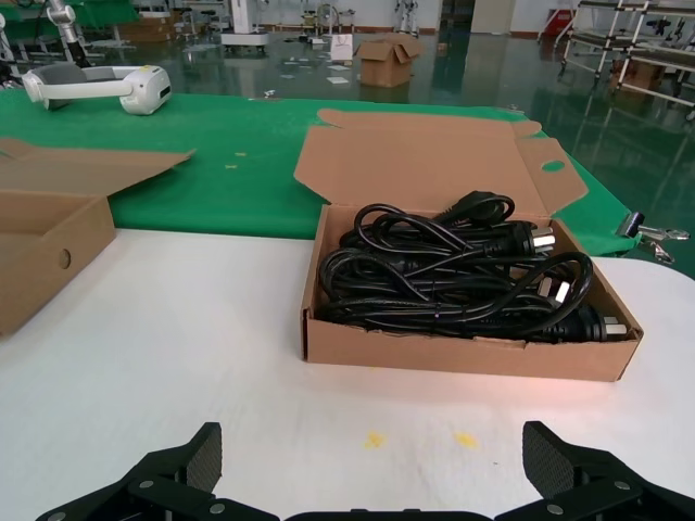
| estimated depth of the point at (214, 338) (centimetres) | 34.9 |
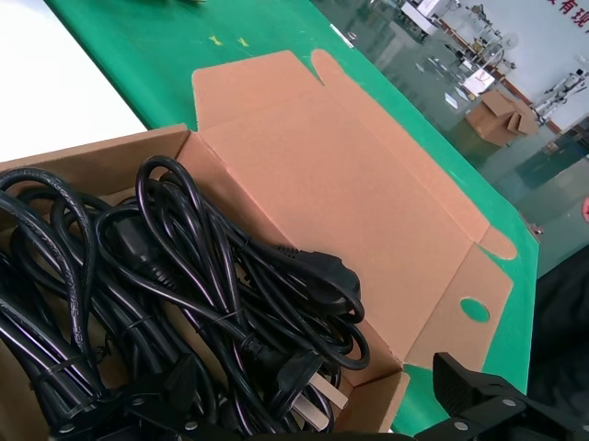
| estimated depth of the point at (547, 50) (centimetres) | 562.1 |
